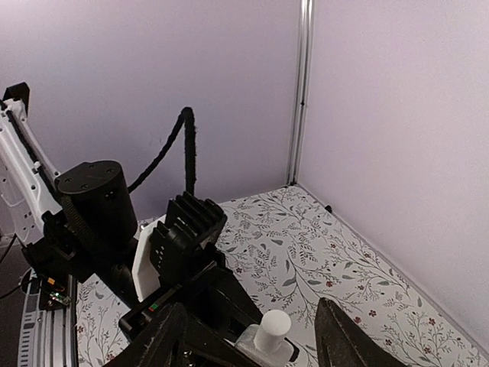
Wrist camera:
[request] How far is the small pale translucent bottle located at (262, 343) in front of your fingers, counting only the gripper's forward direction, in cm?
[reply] 1.4 cm
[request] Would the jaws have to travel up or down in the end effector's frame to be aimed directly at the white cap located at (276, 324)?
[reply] down
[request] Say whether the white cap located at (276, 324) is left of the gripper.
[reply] no
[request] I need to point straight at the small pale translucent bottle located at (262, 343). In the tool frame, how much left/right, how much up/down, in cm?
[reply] right: 0.8 cm, down: 4.8 cm
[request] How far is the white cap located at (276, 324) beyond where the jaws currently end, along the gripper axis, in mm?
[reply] 14 mm
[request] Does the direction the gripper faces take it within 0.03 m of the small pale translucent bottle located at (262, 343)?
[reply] no
